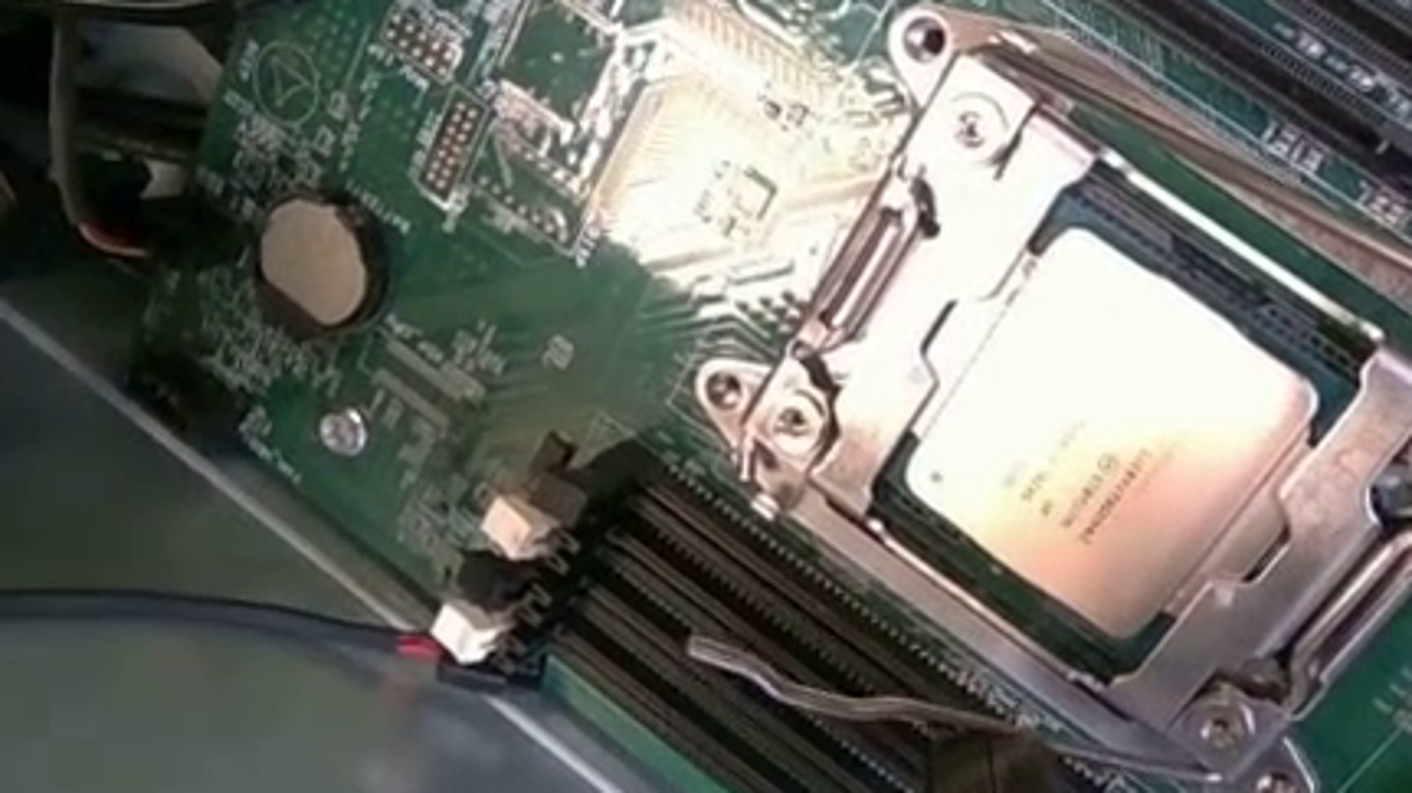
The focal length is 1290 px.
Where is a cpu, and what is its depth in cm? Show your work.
Position in the image: (1099, 437)
Endpoints: (1013, 569), (1207, 304)
Apparent size = √((1207 - 1013)² + (569 - 304)²) = 328 px
Real size ≈ 4.2 cm
Depth = focal length · real size / apparent size = 1290 · 4.2 / 328 = 16.5 cm
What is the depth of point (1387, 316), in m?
0.153
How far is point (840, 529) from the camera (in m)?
0.183
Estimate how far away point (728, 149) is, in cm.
17.7
